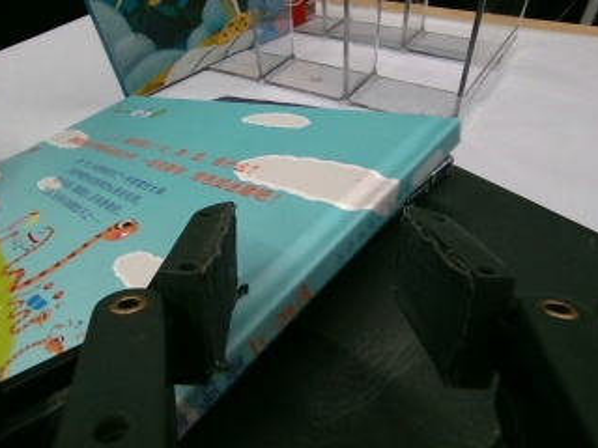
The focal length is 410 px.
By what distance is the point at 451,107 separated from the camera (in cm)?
28.2

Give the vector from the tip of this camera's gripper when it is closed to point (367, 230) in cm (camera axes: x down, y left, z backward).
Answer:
(-0.7, -1.5, -0.5)

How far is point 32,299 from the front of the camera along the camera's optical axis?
0.135 metres

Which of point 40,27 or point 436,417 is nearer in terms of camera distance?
point 436,417

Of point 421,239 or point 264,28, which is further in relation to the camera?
point 264,28

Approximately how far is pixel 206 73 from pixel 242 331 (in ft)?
1.040

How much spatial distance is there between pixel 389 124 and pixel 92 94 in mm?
287

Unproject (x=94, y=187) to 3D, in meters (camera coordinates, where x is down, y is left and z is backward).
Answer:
(-0.018, 0.100, -0.194)

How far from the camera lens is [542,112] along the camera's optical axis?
0.277 metres

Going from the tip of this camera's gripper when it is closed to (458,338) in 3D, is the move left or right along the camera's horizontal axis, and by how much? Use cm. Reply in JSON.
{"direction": "right", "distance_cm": 2.5}

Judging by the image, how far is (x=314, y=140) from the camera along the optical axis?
0.572 ft

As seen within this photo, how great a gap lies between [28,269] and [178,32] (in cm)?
24.6

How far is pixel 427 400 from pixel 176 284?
3.25 inches

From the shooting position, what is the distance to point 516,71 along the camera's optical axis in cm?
31.8

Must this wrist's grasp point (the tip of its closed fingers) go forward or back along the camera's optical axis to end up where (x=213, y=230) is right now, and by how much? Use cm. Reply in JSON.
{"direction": "back", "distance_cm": 2.4}

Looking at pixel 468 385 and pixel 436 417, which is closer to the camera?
pixel 468 385

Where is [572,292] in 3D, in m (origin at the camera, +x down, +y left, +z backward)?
(0.023, -0.091, -0.137)

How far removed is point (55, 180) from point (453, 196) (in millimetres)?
201

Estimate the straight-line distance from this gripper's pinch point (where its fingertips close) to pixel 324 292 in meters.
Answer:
0.035

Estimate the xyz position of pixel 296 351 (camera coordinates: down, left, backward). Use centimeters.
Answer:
(4.1, 0.1, -12.9)

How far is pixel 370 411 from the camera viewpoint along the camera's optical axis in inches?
4.51

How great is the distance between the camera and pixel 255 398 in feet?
0.393

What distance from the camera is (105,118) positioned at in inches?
10.93

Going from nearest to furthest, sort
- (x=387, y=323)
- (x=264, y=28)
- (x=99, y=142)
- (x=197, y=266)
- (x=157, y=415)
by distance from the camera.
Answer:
(x=157, y=415), (x=197, y=266), (x=387, y=323), (x=99, y=142), (x=264, y=28)

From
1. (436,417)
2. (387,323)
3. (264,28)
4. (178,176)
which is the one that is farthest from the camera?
(264,28)

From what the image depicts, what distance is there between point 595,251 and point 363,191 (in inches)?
3.58

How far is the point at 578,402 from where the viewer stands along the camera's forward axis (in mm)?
53
